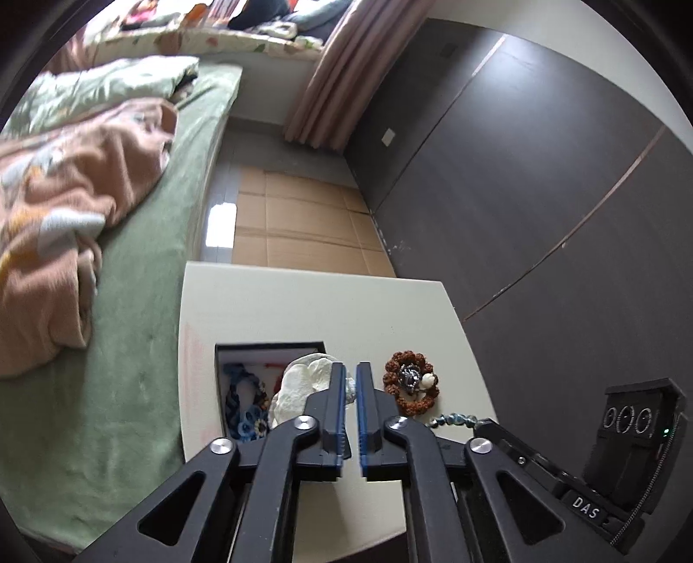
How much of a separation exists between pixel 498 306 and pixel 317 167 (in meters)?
1.241

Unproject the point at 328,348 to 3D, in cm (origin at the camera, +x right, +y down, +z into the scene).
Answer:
(-2.4, 5.8, 32.0)

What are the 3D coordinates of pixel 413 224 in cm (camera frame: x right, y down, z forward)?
(27.4, -32.2, 107.1)

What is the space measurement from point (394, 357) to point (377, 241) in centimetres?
97.8

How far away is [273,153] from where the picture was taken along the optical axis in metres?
1.324

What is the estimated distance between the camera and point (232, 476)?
58 millimetres

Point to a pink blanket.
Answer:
[65, 217]

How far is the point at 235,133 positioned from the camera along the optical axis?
1.297m

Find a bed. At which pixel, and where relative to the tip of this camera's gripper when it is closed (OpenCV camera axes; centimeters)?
(143,329), offset (-22.0, -0.4, 9.3)

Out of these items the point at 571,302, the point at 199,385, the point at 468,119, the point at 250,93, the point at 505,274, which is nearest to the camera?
the point at 199,385

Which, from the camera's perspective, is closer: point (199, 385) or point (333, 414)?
point (333, 414)

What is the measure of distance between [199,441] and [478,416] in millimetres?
380

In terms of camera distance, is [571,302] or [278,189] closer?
[571,302]

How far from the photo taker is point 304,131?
1.346 meters

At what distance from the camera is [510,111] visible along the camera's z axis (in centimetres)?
61.0

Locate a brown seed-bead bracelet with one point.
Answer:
[409,386]

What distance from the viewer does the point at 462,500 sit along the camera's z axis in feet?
0.181

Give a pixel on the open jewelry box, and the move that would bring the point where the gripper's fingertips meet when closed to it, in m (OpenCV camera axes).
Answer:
(269, 347), offset (-0.072, 0.007, 0.102)

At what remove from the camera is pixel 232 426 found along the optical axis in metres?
0.213

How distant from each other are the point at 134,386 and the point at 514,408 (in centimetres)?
87.0

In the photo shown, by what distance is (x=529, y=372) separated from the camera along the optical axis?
0.611 m
